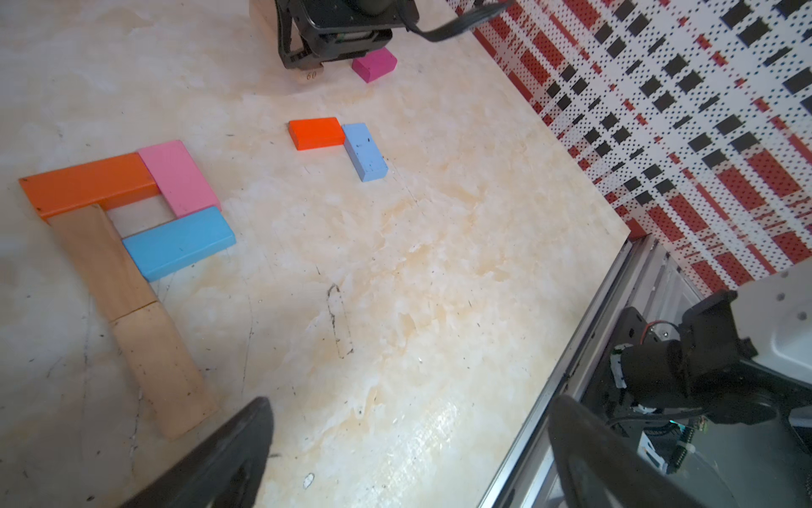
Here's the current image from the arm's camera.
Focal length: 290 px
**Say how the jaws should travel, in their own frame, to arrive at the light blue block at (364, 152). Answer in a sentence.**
Move the gripper 4.8 centimeters left, 3.9 centimeters up and 24.9 centimeters forward.

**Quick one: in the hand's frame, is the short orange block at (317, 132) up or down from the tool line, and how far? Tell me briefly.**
You'd move 5.8 centimeters up.

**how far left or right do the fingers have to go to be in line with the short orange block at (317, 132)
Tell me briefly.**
Approximately 9.4 centimeters left.

